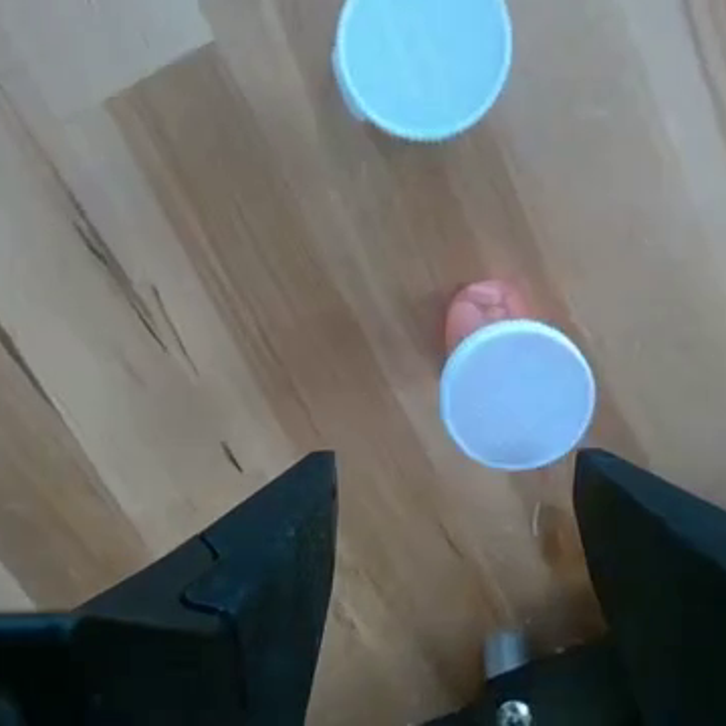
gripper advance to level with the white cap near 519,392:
0.8 cm
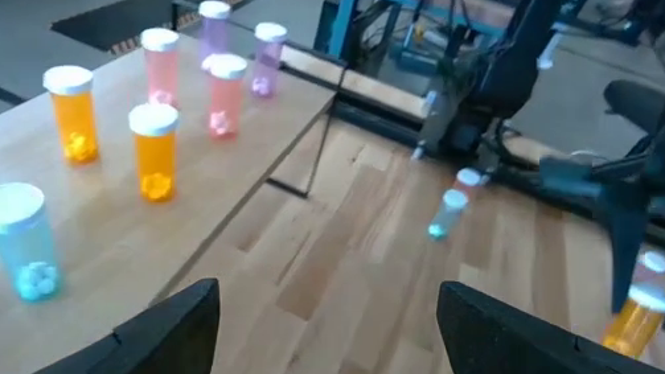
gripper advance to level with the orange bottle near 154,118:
15.9 cm
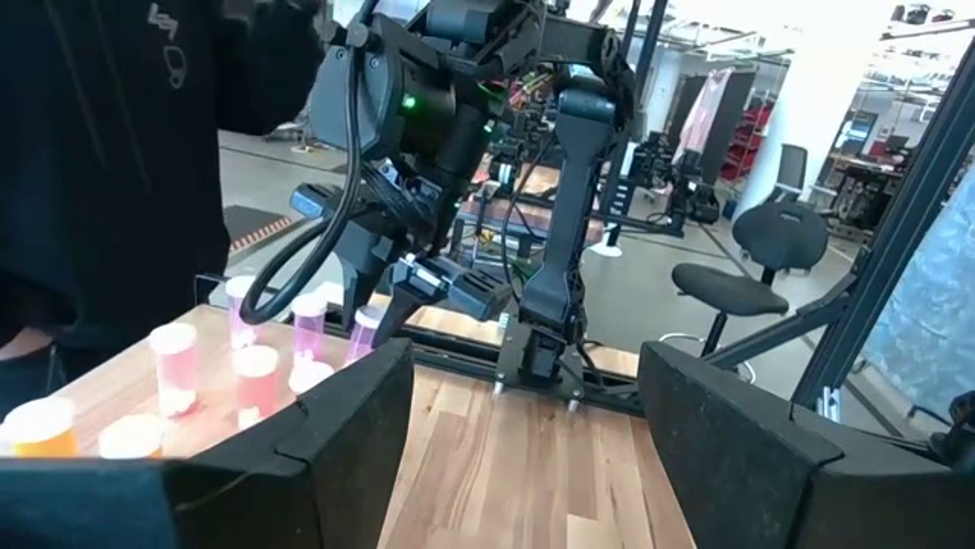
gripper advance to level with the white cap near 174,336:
20.0 cm
